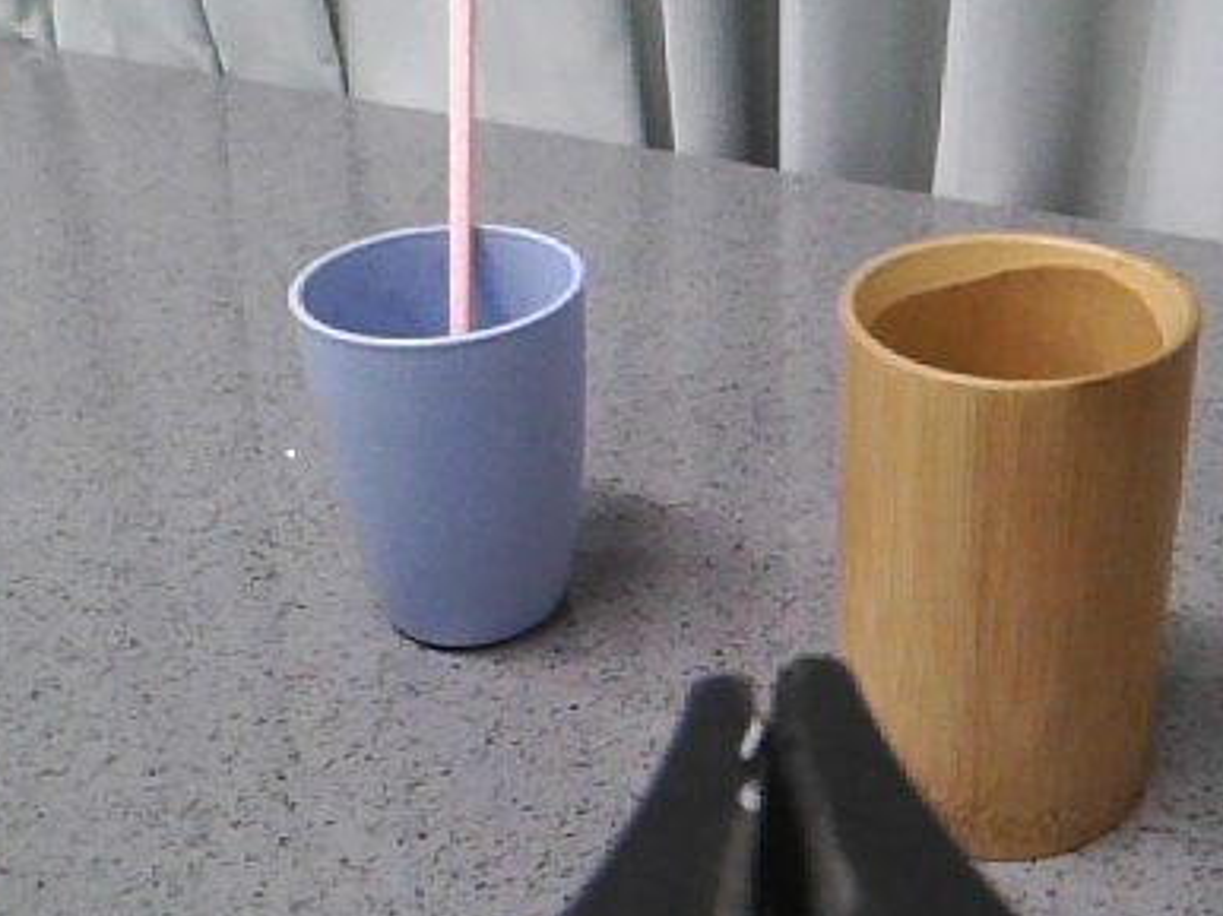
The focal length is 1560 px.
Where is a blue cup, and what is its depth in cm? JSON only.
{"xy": [457, 429], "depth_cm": 40.0}
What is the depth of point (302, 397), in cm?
58.3
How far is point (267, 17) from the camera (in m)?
0.90
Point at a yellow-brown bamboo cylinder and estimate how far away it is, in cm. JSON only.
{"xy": [983, 473], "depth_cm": 32.1}
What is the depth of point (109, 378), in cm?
59.8
